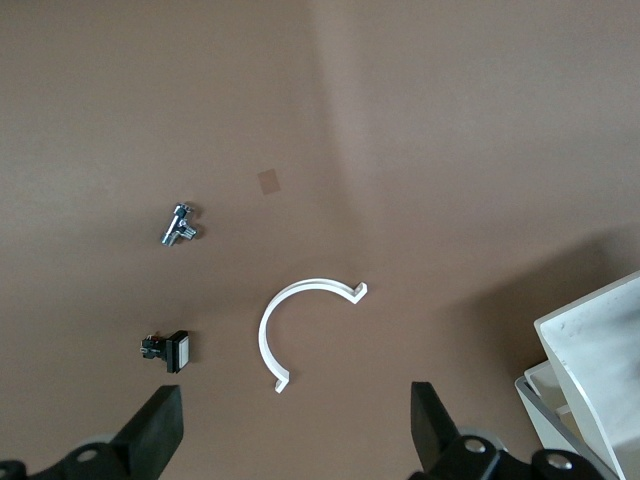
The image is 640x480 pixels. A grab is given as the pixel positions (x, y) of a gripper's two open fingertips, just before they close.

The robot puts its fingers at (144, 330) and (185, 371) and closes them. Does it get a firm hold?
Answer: Yes

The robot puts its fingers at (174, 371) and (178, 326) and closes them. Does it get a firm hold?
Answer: Yes

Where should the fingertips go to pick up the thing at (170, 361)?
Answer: [[166, 324], [172, 374]]

